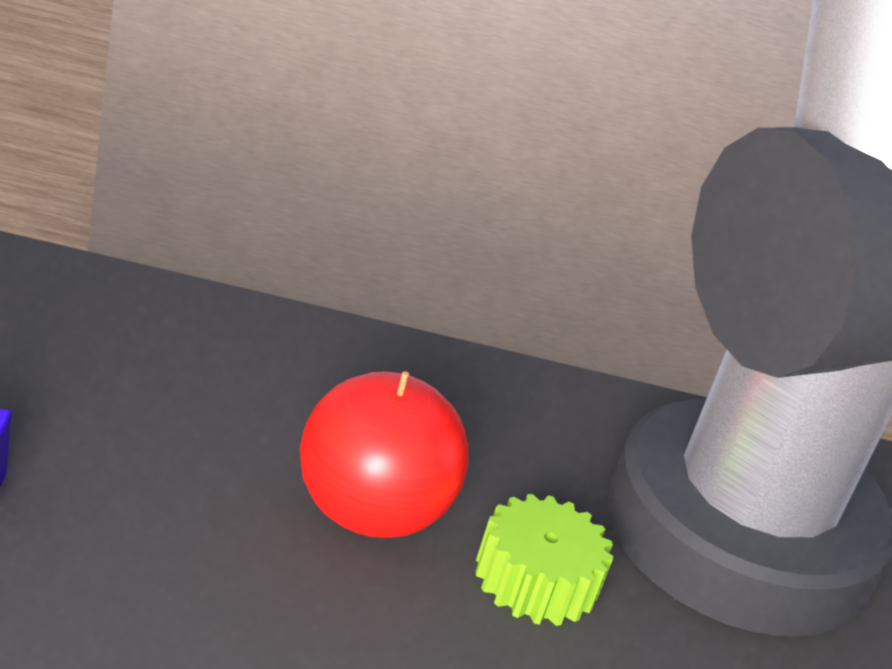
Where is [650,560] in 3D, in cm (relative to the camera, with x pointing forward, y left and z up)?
(61.6, -8.4, -9.3)

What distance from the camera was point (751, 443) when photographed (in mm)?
595

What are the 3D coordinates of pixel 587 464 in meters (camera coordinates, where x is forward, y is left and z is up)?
(0.679, -0.064, -0.059)

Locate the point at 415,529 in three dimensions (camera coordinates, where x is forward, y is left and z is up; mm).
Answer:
(590, 12, -77)

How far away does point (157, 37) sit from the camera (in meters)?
1.702

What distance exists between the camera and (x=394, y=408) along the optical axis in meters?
0.578

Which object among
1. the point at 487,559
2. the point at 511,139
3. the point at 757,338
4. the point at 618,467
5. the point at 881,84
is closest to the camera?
the point at 881,84

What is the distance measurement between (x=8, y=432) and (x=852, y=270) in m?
0.320

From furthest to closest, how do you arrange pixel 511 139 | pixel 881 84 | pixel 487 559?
1. pixel 511 139
2. pixel 487 559
3. pixel 881 84

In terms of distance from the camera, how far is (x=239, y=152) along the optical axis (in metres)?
1.774

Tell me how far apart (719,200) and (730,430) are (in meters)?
0.095

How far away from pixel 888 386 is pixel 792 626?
10.8 cm

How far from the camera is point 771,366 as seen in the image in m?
0.552

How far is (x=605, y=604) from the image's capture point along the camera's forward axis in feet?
1.987

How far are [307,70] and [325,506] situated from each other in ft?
3.898

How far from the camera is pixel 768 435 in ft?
1.930

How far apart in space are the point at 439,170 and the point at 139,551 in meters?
1.231

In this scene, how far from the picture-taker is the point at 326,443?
1.894 feet

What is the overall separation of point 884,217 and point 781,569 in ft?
0.510

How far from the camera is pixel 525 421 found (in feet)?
2.281

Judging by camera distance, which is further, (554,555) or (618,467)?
(618,467)

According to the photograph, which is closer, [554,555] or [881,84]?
[881,84]

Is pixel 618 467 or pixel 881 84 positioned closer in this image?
pixel 881 84
